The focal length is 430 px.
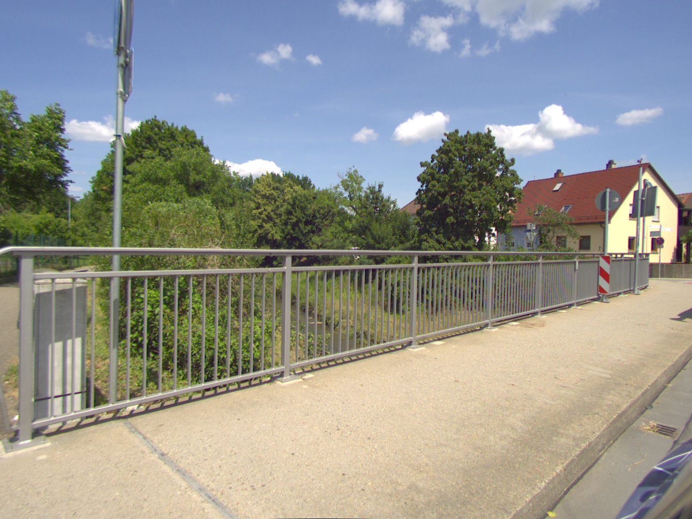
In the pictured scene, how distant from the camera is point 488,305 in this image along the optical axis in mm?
7519

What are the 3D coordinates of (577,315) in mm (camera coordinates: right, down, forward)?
(4794, 1115, 9232)

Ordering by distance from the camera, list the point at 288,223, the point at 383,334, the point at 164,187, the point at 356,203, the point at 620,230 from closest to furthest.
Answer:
the point at 383,334 → the point at 164,187 → the point at 620,230 → the point at 356,203 → the point at 288,223

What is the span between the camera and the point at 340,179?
169ft

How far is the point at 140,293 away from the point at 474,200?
29227 millimetres

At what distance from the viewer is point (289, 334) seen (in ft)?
77.8

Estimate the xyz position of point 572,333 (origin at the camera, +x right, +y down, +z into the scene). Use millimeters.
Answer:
(3714, 1170, 7285)

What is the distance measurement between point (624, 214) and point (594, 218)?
2.26 metres

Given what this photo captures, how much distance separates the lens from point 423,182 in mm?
36953

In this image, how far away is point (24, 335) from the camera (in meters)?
6.72

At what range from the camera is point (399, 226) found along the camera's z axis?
4325 centimetres

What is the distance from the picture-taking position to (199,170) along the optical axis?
34449 mm

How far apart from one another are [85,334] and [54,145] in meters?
11.5

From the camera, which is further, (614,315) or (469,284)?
(614,315)

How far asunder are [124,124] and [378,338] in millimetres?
25717

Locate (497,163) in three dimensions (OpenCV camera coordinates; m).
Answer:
(11.74, -7.16, 34.01)

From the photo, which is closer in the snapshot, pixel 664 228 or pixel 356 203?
pixel 664 228

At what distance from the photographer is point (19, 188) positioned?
1772cm

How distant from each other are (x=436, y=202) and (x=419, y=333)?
1474 centimetres

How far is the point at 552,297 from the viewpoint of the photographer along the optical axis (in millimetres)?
9599

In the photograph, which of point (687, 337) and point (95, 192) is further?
point (95, 192)

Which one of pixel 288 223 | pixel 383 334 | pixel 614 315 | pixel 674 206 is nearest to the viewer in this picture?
pixel 614 315

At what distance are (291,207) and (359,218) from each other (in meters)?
24.9
